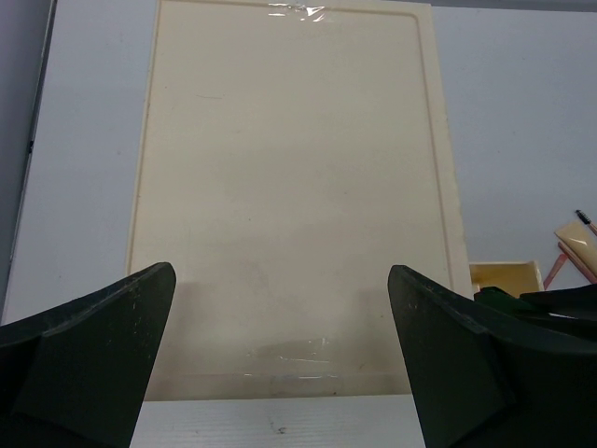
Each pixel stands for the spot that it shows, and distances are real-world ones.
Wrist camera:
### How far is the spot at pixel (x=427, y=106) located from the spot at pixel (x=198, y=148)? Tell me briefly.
Around 13.2 centimeters.

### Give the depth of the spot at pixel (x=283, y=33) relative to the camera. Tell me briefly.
It's about 21.6 centimeters away.

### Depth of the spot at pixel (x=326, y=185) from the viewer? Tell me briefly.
Around 19.1 centimeters.

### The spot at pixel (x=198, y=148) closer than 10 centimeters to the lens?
no

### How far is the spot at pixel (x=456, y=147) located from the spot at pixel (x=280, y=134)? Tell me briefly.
~36.1 centimeters

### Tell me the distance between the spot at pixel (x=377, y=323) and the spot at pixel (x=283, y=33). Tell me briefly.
Around 17.3 centimeters.

